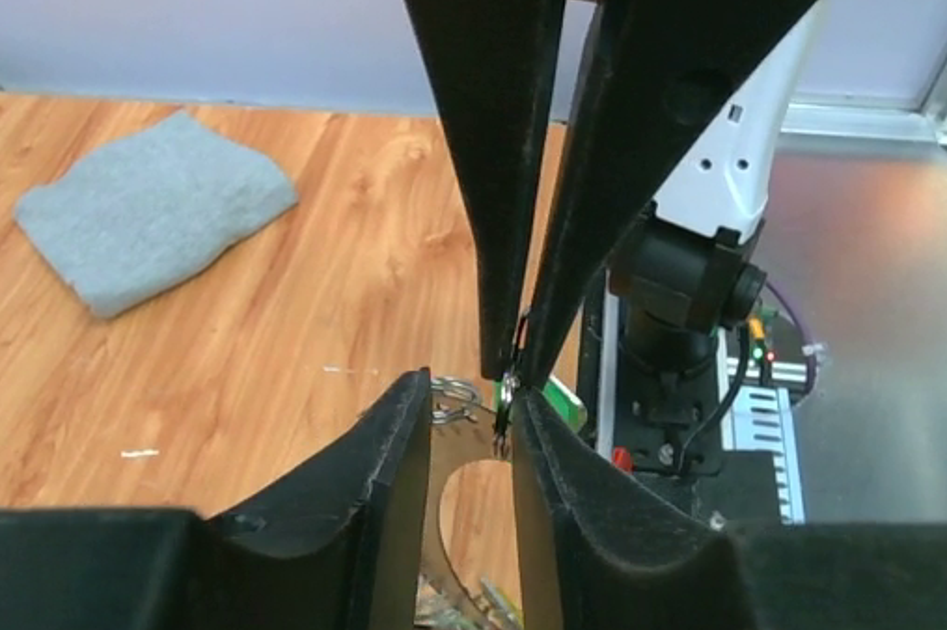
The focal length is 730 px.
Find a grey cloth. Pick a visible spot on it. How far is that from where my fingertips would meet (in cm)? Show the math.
Where the fingertips would meet: pixel (466, 393), depth ≈ 14.9 cm
Grey cloth: pixel (146, 211), depth ≈ 61.8 cm
Ahead = object depth - fingertip depth = 61.8 - 14.9 = 46.9 cm
Right of the fingertips ≈ -27.5 cm
Down from the fingertips ≈ -9.6 cm
Total distance = √(ahead² + right² + down²) = √(46.9² + (-27.5)² + (-9.6)²) = 55.2 cm
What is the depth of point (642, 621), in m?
0.04
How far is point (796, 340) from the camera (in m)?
0.53
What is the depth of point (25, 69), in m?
0.81
